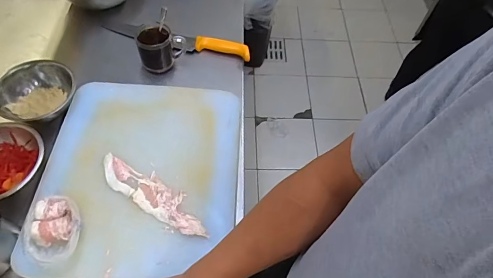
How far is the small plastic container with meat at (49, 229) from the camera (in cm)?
53.7
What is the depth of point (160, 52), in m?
0.742
